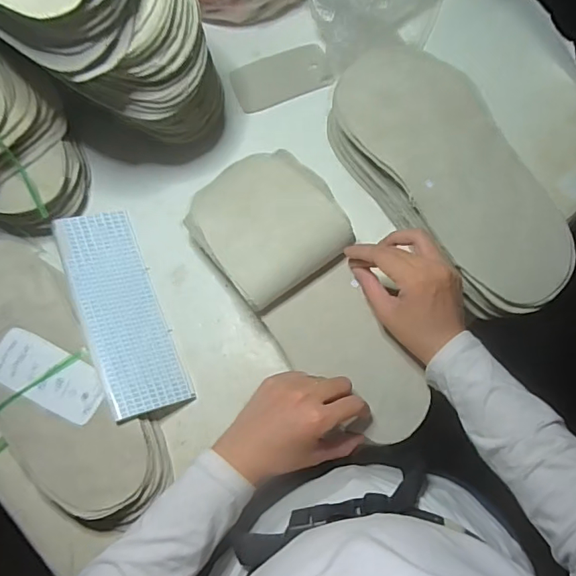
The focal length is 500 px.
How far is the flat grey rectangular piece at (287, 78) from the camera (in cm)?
52.1
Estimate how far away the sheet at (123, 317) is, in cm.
47.0
